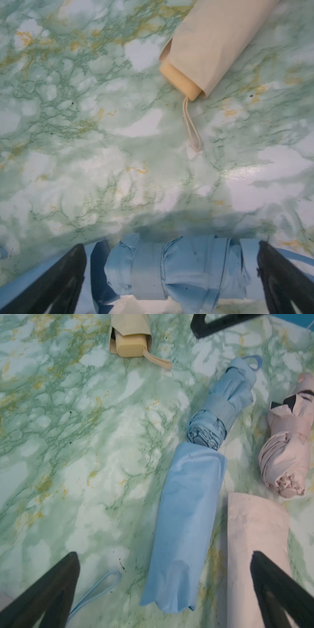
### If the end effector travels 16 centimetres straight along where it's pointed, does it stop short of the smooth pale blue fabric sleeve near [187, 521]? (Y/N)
N.

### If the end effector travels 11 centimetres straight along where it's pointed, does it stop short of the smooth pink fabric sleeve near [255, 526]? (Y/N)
N.

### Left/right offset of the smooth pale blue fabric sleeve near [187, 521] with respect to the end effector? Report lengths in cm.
2.6 centimetres right.

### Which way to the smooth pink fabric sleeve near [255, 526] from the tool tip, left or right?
Right.

